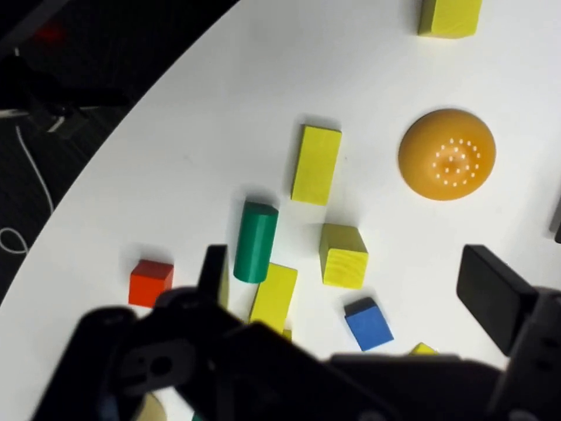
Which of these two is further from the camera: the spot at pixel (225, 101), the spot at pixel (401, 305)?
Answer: spot at pixel (401, 305)
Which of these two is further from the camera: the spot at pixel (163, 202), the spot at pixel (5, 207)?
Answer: spot at pixel (5, 207)
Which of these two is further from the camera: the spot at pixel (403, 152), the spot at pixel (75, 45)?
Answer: spot at pixel (75, 45)
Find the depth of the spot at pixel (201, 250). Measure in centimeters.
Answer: 36.7
